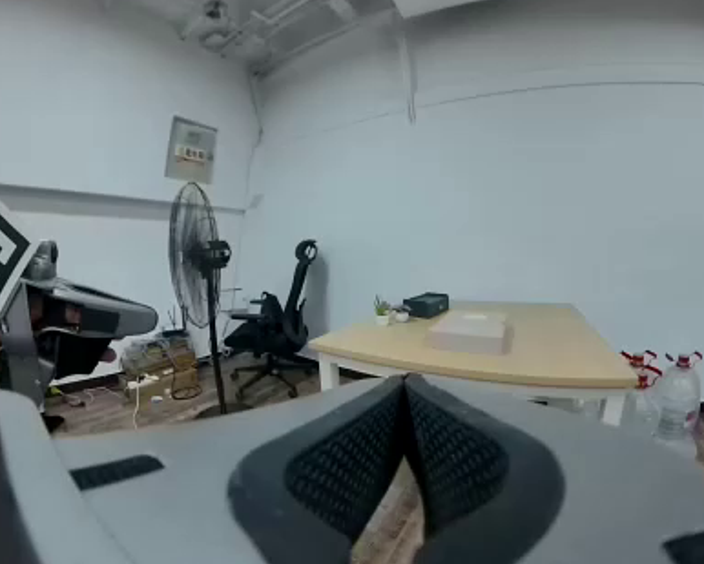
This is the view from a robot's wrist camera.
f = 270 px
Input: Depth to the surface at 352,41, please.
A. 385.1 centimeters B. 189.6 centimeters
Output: B
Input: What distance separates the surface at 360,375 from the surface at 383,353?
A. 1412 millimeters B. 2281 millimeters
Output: A
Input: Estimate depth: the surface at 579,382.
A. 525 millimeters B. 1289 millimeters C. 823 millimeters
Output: A
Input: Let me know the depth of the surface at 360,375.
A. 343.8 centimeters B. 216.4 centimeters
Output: B
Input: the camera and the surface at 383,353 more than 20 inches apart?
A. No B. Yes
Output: B
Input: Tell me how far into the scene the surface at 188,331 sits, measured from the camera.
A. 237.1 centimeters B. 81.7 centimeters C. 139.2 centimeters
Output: A
